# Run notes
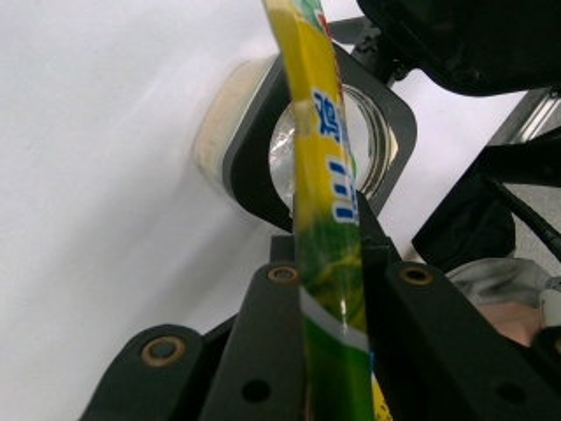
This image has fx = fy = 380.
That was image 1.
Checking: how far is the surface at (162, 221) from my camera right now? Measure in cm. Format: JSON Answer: {"estimate_cm": 21.9}
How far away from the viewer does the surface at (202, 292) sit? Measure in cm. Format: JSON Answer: {"estimate_cm": 24.1}
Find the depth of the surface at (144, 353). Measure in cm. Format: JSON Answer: {"estimate_cm": 6.0}
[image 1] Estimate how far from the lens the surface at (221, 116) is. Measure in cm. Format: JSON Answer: {"estimate_cm": 19.4}
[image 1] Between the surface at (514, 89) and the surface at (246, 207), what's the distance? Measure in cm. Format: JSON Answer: {"estimate_cm": 11.1}
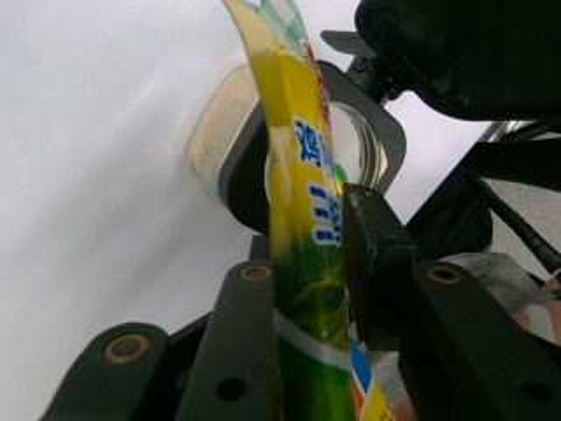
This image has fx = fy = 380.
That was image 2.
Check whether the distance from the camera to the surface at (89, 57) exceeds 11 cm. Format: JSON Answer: {"estimate": true}
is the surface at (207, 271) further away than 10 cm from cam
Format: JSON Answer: {"estimate": true}
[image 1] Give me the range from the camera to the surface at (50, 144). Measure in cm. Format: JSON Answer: {"estimate_cm": 18.8}
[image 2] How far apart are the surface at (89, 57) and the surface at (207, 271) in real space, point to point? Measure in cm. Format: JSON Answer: {"estimate_cm": 13.9}
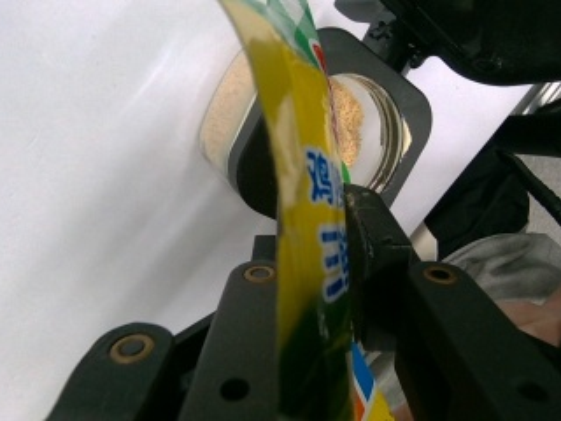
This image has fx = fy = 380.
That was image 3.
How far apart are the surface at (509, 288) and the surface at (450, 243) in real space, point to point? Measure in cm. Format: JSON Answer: {"estimate_cm": 6.6}
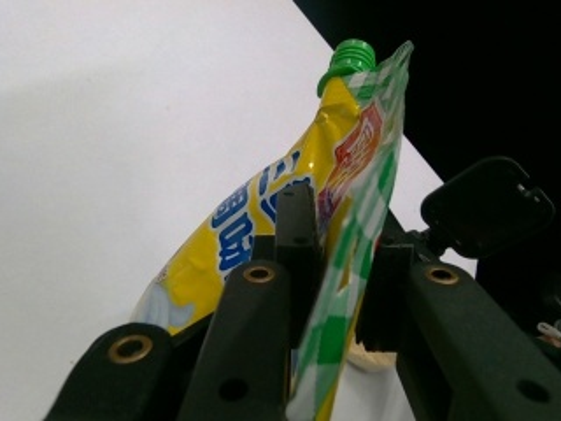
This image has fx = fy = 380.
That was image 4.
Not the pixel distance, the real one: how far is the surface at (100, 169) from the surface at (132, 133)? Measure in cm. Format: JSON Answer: {"estimate_cm": 3.9}
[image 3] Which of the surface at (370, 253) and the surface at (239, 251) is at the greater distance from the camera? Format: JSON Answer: {"estimate": "surface at (239, 251)"}
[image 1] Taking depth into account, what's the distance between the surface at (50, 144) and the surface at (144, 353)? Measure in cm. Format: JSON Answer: {"estimate_cm": 16.7}
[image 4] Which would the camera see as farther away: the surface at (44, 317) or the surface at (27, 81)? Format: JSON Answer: {"estimate": "surface at (27, 81)"}
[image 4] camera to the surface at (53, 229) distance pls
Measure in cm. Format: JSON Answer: {"estimate_cm": 21.4}
